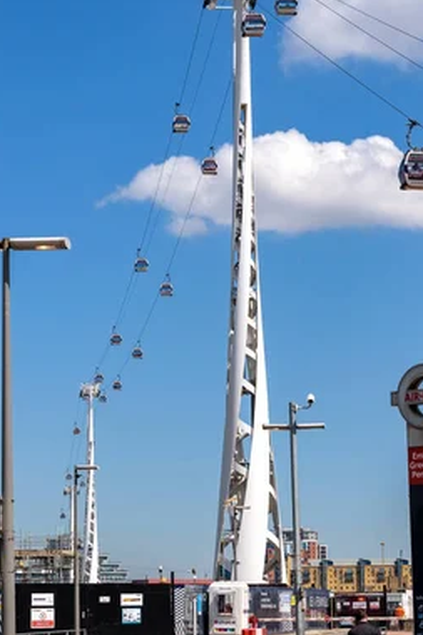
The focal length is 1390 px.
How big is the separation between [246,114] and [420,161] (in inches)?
2243

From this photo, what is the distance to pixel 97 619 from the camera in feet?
184

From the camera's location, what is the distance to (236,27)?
79283 millimetres

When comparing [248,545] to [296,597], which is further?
[248,545]

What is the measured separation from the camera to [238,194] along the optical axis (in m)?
78.5

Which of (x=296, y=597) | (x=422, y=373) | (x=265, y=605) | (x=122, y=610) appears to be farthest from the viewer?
(x=265, y=605)

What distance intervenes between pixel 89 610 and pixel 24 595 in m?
3.75

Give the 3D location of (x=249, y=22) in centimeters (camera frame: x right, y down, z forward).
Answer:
(111, -851, 4024)

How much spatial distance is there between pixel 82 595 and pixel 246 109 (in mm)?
33983

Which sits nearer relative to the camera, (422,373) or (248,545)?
(422,373)

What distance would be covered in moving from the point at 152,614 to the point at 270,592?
13.1 meters

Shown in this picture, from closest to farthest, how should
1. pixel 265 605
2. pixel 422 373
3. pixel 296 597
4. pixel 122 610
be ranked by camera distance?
pixel 422 373 → pixel 296 597 → pixel 122 610 → pixel 265 605

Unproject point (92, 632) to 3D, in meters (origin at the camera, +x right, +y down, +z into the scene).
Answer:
(-4.80, 12.73, 55.81)

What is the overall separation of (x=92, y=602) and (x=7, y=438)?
39263 millimetres

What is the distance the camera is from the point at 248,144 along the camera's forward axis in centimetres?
7842

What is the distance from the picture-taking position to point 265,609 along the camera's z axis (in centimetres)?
6932

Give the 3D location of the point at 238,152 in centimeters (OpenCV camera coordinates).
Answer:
(152, -932, 7880)

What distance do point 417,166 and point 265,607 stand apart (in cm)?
4899

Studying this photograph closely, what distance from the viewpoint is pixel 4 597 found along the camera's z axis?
57.7 ft

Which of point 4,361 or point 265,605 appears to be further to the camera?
point 265,605

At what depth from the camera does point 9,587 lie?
1773 cm

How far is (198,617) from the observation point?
216 ft

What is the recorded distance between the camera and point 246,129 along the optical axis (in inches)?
3118
